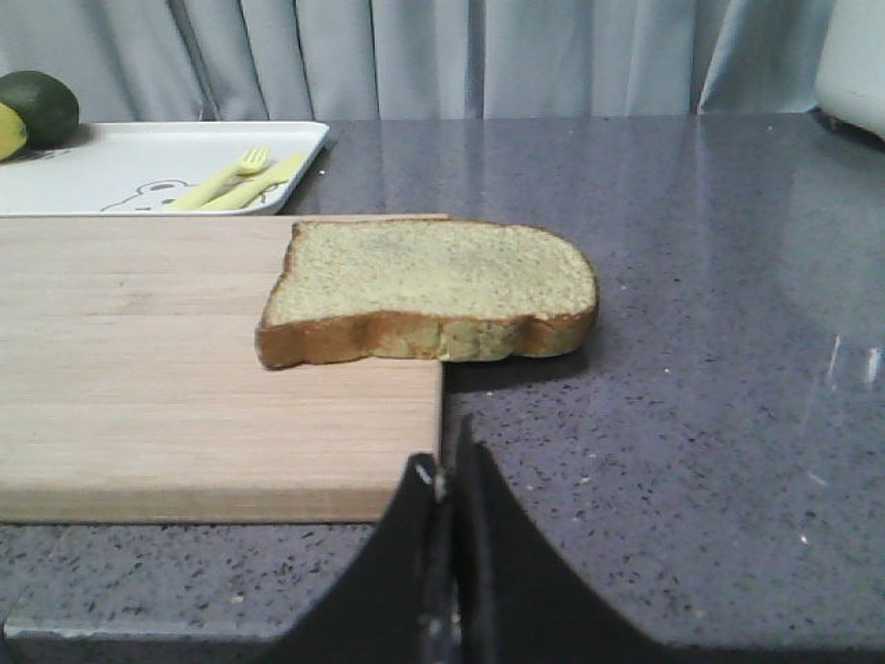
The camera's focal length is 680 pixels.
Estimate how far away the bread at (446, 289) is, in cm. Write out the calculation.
True size ≈ 14.0 cm
Endpoints: (270, 295), (596, 284)
Apparent size = √((596 - 270)² + (295 - 284)²) = 326 px
Distance = focal length × true size / apparent size = 680 × 14.0 / 326 = 29.2 cm
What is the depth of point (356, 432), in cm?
22.8
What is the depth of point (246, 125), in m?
0.655
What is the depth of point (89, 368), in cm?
26.5
